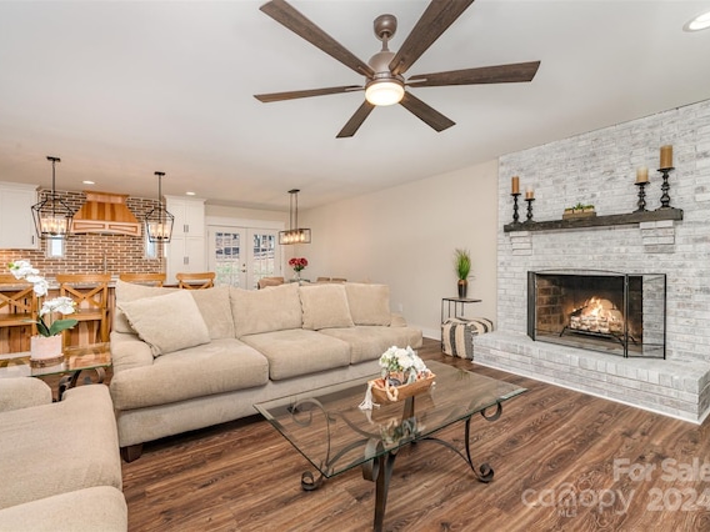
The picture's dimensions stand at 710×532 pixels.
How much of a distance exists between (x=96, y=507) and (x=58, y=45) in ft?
8.29

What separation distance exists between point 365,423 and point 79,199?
6814mm

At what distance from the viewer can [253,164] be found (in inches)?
180

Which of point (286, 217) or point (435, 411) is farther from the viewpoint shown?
point (286, 217)

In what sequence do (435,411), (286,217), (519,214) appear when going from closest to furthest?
(435,411)
(519,214)
(286,217)

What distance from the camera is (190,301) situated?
2.84 meters

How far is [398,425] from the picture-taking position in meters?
1.69

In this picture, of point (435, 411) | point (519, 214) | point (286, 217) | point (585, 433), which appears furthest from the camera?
point (286, 217)

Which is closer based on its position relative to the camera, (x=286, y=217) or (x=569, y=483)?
(x=569, y=483)

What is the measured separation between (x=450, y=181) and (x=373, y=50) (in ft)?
10.4

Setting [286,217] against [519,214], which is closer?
[519,214]

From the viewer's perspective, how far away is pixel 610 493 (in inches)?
73.8

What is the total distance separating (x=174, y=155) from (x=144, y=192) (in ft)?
8.65

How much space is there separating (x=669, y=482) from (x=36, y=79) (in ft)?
15.5

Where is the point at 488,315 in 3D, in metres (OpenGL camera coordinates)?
(1.75, -0.65, -4.67)

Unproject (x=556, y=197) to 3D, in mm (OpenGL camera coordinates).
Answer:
(2253, 763, -3987)

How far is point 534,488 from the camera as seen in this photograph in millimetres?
1888

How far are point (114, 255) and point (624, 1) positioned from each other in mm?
7488

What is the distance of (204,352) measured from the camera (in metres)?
2.50

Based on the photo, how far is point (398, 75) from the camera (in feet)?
5.94

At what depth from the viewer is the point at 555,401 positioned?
3047 millimetres

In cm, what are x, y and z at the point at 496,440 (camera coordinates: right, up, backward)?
(95, -117, -238)

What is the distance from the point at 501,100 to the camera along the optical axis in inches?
114
